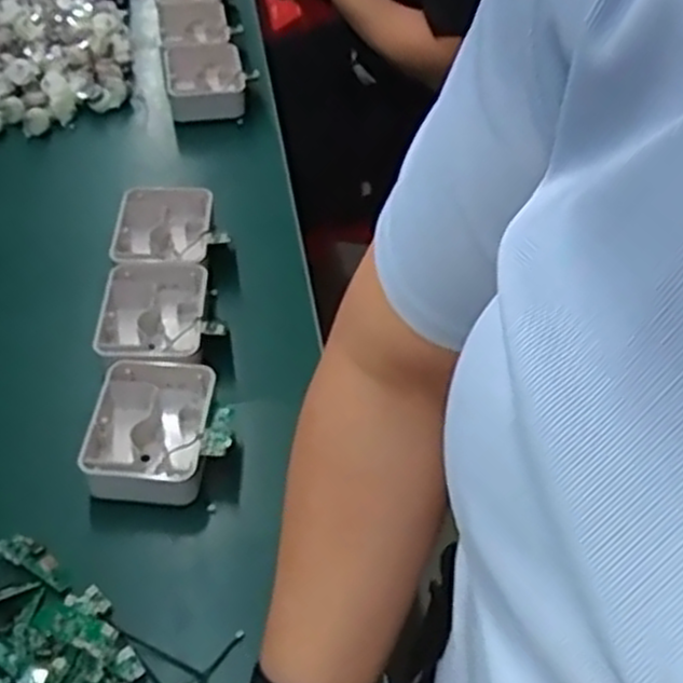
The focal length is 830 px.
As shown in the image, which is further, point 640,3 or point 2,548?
point 2,548

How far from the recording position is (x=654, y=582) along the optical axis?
0.198m

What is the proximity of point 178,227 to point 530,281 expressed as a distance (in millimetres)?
705

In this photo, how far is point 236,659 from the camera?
0.603 meters

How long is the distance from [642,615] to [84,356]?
1.002 metres

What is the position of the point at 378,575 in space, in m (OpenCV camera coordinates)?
(0.018, 0.121, 0.424)

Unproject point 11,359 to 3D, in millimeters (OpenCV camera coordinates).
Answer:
(-420, 24, 1022)

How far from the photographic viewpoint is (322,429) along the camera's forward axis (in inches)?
16.20

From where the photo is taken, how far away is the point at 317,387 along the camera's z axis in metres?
0.420

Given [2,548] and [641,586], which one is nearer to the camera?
[641,586]

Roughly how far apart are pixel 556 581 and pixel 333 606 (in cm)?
22.3

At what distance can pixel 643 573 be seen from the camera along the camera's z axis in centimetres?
20.1

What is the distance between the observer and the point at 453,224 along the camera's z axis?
0.319 meters

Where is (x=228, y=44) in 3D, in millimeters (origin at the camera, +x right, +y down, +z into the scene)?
(-152, -391, 1103)

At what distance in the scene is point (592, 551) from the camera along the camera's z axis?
0.211m

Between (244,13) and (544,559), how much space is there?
1.113 meters

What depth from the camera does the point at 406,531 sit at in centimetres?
42.4

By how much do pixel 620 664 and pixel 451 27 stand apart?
0.962 metres

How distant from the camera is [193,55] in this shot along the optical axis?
1.073 meters

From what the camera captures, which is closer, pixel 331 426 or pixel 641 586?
pixel 641 586

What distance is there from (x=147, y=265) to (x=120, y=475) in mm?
245

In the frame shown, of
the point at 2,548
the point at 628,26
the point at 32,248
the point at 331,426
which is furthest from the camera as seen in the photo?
the point at 32,248

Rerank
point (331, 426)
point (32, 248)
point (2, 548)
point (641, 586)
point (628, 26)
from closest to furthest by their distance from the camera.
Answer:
point (641, 586), point (628, 26), point (331, 426), point (2, 548), point (32, 248)
